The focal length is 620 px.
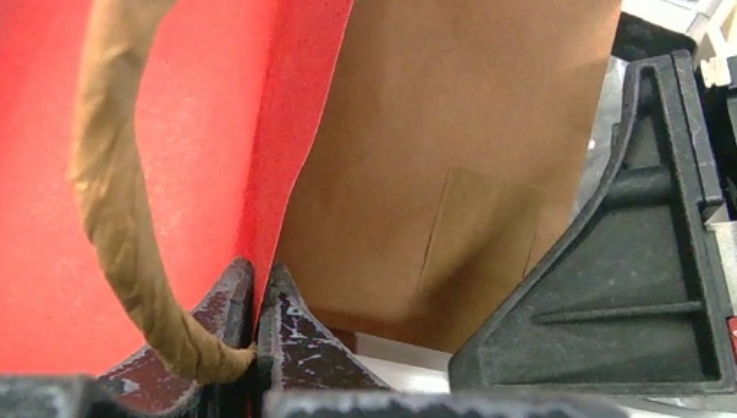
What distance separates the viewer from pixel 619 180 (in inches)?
7.97

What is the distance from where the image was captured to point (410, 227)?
0.250 metres

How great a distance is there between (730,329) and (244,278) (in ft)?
0.464

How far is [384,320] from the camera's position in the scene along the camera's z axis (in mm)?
247

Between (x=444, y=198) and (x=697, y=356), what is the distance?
0.099 m

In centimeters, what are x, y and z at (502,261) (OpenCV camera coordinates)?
(5.0, 2.0, 24.7)

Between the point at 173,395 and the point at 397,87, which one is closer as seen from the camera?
the point at 173,395

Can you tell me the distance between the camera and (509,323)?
20.9 cm

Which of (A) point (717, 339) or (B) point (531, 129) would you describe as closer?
(A) point (717, 339)

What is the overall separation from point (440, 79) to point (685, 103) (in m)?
0.084

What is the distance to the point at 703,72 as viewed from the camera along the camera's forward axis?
20.0 cm

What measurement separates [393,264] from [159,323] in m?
0.184

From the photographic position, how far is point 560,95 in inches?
9.57

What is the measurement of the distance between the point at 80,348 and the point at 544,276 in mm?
178

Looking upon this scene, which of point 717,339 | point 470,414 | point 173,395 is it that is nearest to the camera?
point 470,414

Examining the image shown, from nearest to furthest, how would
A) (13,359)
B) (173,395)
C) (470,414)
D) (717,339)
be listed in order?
(470,414)
(173,395)
(717,339)
(13,359)

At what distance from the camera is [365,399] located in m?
0.034

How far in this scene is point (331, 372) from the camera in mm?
83

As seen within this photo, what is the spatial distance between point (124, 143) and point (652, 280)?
0.177 metres

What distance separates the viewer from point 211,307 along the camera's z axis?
0.107 meters

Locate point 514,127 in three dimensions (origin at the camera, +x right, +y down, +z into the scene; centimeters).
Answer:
(5.5, -3.1, 24.7)

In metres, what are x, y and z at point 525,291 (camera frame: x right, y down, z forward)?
(0.049, 0.026, 0.208)
